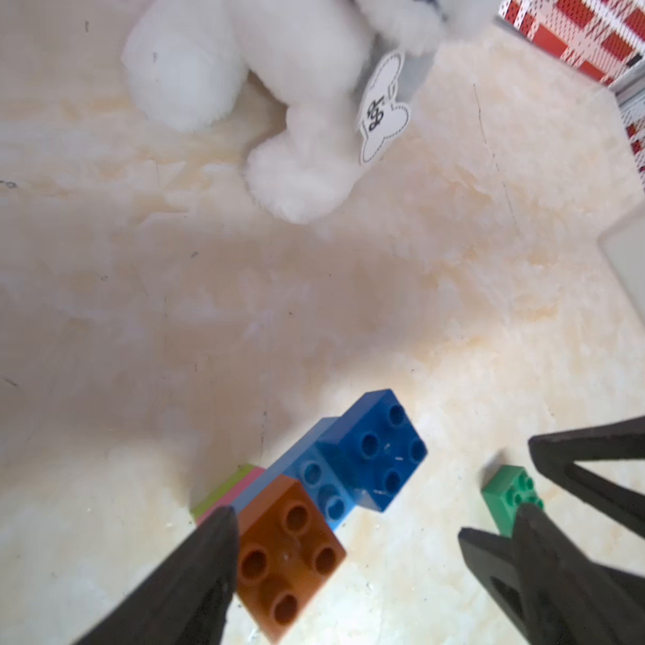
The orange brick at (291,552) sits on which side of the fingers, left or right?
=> Left.
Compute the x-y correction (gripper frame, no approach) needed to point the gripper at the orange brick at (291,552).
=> Left by 2.6 centimetres, down by 2.5 centimetres.
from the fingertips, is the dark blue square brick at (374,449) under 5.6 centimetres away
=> Yes.
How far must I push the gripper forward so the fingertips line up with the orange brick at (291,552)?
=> 0.8 centimetres.
